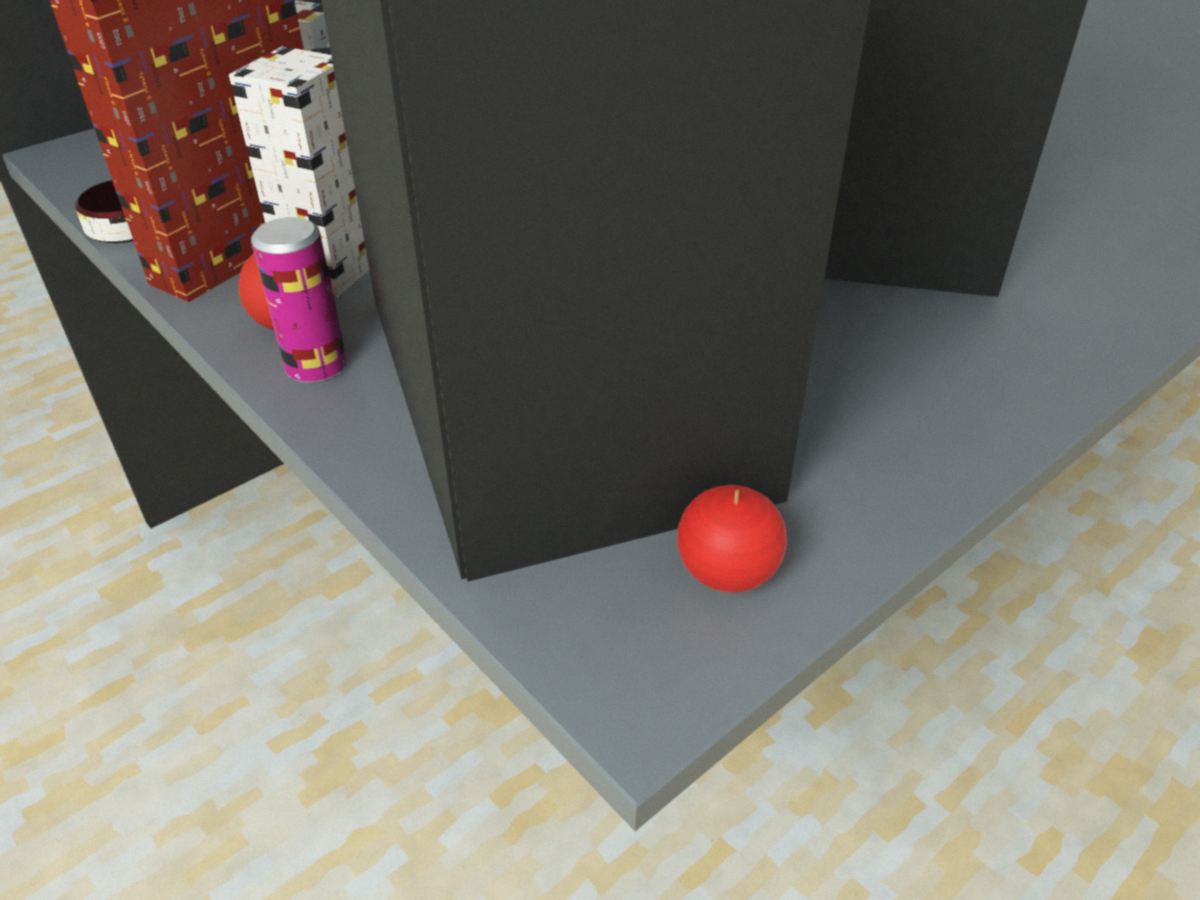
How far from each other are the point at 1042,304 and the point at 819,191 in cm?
47.1

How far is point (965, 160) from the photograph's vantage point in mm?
884

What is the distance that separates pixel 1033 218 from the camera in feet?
3.547

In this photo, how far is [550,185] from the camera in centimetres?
52.8

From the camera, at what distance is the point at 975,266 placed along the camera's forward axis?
946mm

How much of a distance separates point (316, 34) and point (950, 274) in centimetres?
71.1

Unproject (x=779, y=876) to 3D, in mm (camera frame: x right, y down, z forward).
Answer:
(211, 501, 1189)

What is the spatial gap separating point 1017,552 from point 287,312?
121.0cm

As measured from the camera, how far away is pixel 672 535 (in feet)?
2.400

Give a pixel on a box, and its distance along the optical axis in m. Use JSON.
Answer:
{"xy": [302, 152], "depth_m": 0.876}

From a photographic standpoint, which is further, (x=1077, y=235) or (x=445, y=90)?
(x=1077, y=235)

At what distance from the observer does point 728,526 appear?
65.0cm

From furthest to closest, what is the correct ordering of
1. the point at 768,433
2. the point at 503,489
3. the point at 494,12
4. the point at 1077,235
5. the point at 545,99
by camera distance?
the point at 1077,235
the point at 768,433
the point at 503,489
the point at 545,99
the point at 494,12

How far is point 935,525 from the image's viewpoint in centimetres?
73.8

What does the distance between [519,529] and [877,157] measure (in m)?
0.484

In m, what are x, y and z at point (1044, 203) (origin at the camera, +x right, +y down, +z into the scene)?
(0.486, -0.269, 1.106)

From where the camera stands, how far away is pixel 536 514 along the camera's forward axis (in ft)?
2.228

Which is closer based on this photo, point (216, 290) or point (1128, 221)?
point (216, 290)
